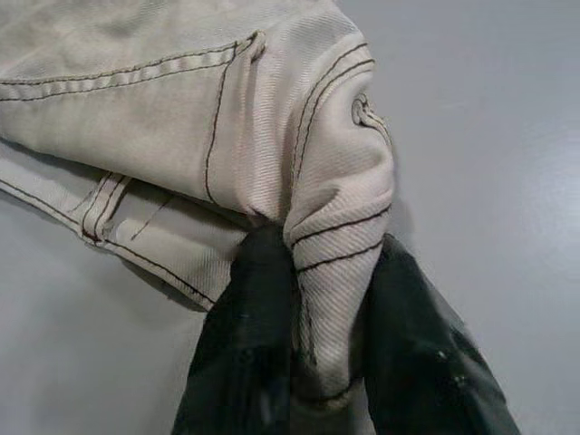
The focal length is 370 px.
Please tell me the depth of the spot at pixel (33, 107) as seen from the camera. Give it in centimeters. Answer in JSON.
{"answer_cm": 13}
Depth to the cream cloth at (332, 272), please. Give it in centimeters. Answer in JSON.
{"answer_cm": 7}
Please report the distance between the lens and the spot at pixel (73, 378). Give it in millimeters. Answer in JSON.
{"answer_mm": 105}
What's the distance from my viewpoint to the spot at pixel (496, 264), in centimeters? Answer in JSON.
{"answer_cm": 10}
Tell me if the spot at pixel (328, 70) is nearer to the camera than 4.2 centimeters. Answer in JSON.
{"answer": false}
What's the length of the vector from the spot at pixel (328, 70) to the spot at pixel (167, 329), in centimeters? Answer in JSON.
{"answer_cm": 8}
